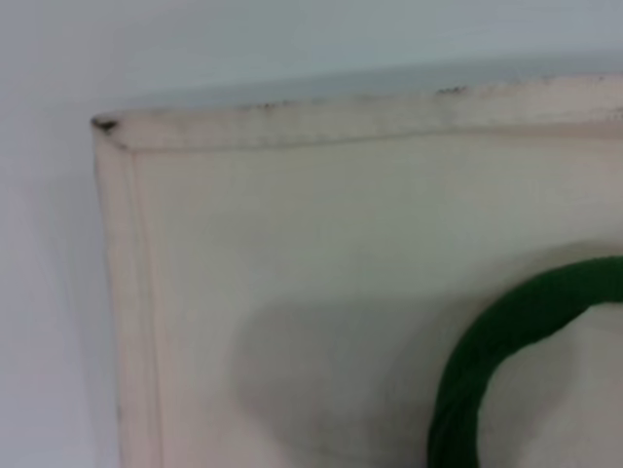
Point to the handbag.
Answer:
(293, 245)

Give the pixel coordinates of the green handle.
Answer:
(487, 362)

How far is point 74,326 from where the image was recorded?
24.4 cm
